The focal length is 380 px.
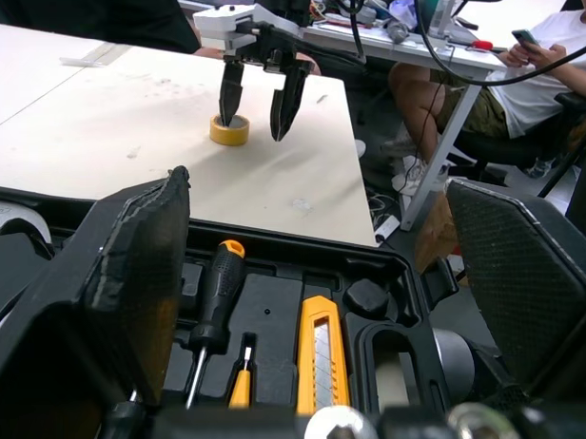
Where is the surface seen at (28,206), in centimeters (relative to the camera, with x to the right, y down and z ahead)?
(-18.1, -0.9, 25.3)

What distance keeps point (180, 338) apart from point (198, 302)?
0.92 inches

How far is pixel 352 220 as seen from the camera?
0.357 metres

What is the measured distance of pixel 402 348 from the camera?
0.729ft

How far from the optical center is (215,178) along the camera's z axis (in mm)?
380

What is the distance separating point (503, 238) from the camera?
7.3cm

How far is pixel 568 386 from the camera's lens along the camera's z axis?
2.38 inches

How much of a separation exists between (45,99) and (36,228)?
0.996ft

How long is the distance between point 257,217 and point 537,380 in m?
0.285

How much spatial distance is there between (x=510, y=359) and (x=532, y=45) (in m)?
1.484

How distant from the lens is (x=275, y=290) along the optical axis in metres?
0.237

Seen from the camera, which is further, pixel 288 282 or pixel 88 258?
pixel 288 282

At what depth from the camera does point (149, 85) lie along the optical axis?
54.2 centimetres

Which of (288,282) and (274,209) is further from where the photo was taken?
(274,209)

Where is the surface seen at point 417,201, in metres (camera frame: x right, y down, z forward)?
(0.477, -0.068, 1.434)

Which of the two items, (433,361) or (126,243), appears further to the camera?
(433,361)

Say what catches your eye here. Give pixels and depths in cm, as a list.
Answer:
- seated person (517, 104): 137.8 cm

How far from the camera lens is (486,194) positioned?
3.17 inches
